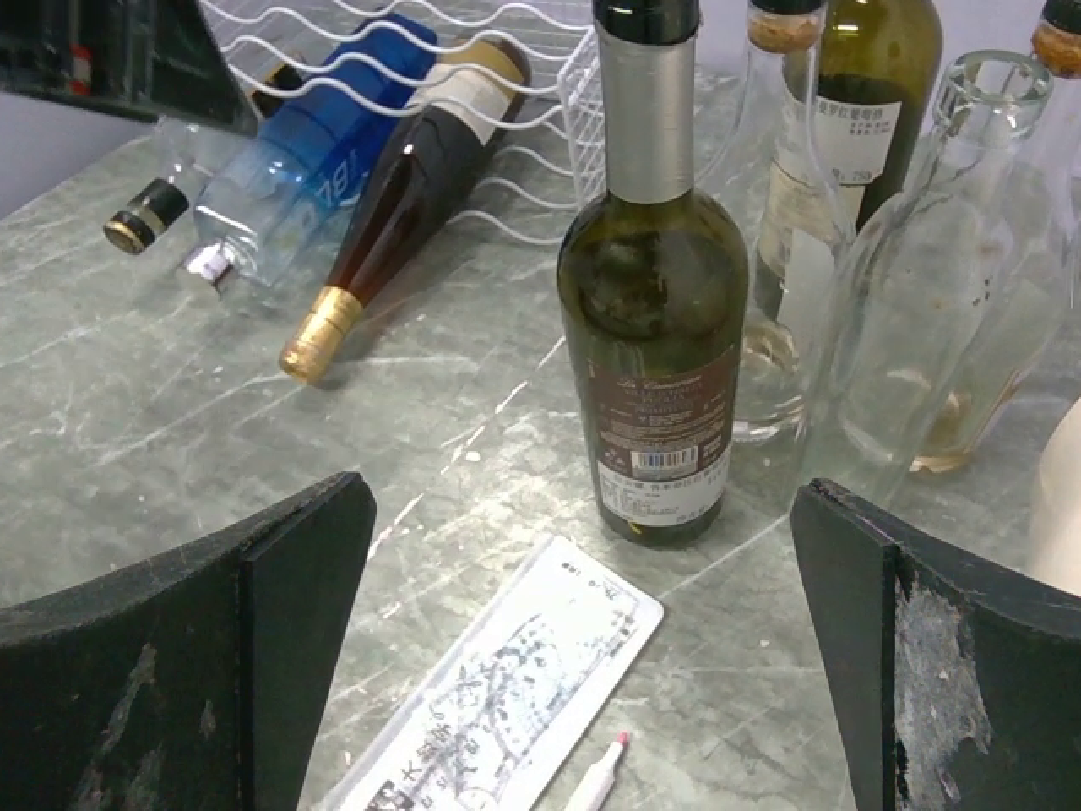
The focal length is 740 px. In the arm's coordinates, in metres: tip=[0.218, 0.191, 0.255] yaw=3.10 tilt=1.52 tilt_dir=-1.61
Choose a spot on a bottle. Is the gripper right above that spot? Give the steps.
Bottle: at (652, 269)
Where the gripper would land: (632, 755)
Offset right in the image ≈ 0.017 m
Offset up in the image ≈ 0.116 m
Image right, in the arm's axes = (cos(yaw), sin(yaw)) = (cos(3.10), sin(3.10)) = (-0.999, 0.042)
Image up, in the arm's axes = (-sin(yaw), cos(yaw)) = (-0.042, -0.999)
Move = offset right * image right + offset up * image up = 0.017 * (-0.999, 0.042) + 0.116 * (-0.042, -0.999) = (-0.022, -0.115) m
Goal = tip + move = (0.218, 0.191) + (-0.022, -0.115) = (0.196, 0.076) m
Distance to move = sqrt((-0.022)^2 + (-0.115)^2) = 0.117 m
Lined up (within 0.02 m)? 0.117 >= 0.02, so no
